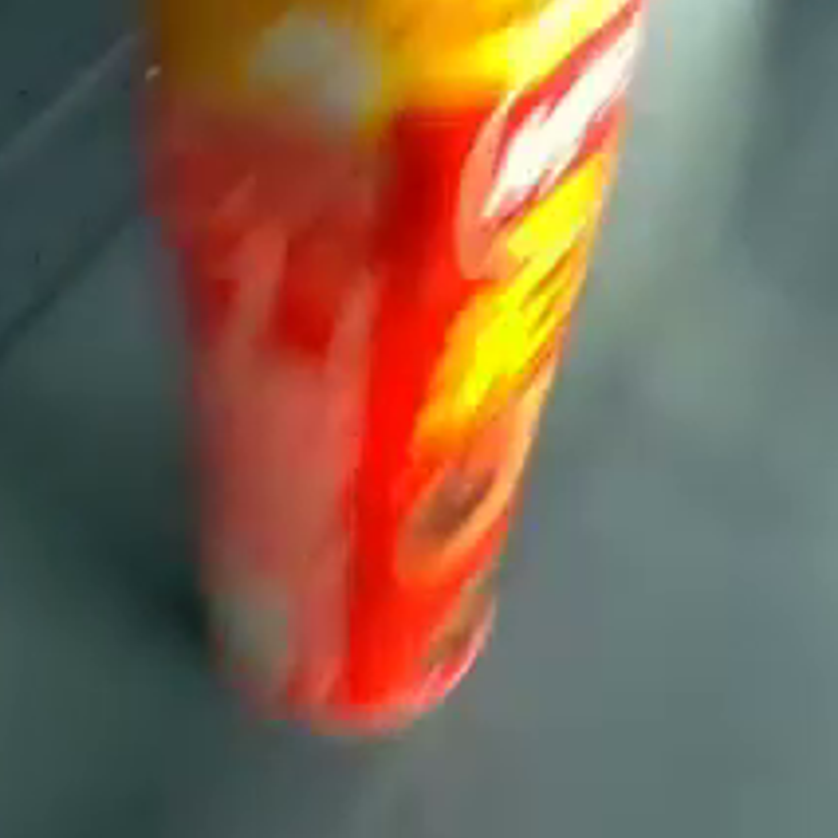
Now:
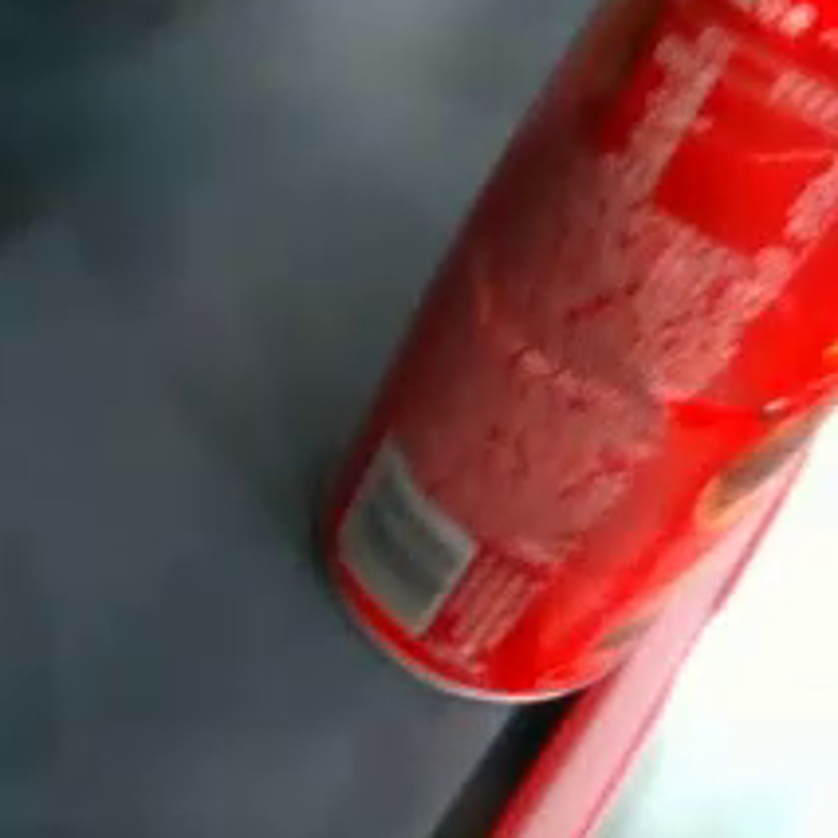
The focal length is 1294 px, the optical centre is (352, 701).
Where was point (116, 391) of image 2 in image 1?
out of view
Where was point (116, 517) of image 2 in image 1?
out of view
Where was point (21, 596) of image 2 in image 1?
out of view
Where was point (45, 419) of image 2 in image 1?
out of view
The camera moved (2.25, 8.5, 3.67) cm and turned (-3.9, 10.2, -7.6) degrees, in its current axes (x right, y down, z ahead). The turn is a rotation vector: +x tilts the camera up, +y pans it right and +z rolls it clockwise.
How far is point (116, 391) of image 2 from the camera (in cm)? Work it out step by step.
Same point in image 1: out of view, so can't triangulate
Estimated depth ≈ 24.8 cm
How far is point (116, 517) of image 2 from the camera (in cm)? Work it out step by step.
Same point in image 1: out of view, so can't triangulate
Estimated depth ≈ 23.6 cm
